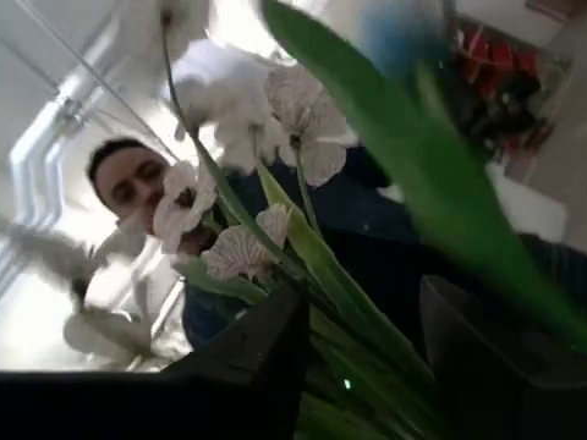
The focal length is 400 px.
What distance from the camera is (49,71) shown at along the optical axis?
2.257m

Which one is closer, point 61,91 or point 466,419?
point 466,419

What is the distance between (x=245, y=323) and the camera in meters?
0.075

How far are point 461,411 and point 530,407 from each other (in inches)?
1.03

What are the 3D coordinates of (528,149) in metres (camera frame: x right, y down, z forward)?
(2.416, -0.724, 3.857)

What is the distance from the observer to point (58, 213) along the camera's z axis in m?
2.456

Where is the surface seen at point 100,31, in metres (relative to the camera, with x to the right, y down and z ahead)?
(-1.118, -1.103, 2.412)

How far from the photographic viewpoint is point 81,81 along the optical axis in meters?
2.352

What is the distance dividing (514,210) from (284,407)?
307.7 centimetres

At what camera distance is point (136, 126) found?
2810mm

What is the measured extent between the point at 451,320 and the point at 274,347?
0.132 ft

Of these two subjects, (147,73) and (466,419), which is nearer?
(466,419)

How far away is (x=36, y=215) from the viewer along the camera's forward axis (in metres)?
2.363

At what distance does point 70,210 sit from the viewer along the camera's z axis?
258.3 cm

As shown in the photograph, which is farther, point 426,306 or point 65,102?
point 65,102

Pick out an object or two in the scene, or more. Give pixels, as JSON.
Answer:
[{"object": "white blooms", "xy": [248, 246]}]

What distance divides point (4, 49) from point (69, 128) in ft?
1.530

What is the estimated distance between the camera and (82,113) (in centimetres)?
241.0
